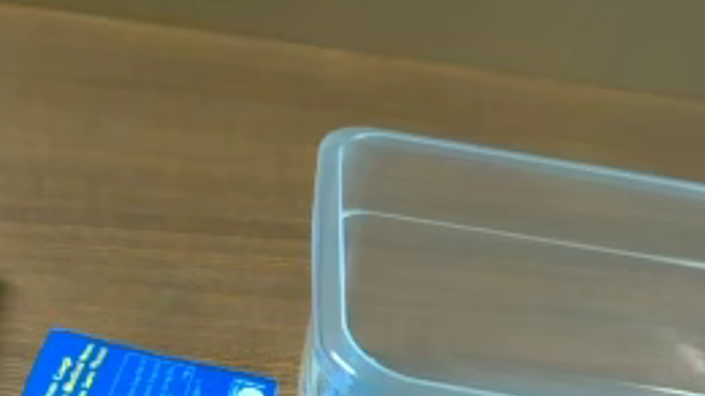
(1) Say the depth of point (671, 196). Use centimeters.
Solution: Its depth is about 32.2 cm.
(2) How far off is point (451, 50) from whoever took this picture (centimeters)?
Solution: Roughly 63.1 cm from the viewpoint.
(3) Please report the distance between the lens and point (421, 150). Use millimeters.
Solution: 303 mm from the camera.
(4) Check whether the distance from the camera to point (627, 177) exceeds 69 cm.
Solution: nope
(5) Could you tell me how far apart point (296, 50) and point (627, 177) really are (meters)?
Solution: They're about 0.334 m apart.
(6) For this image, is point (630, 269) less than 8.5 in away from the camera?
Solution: nope
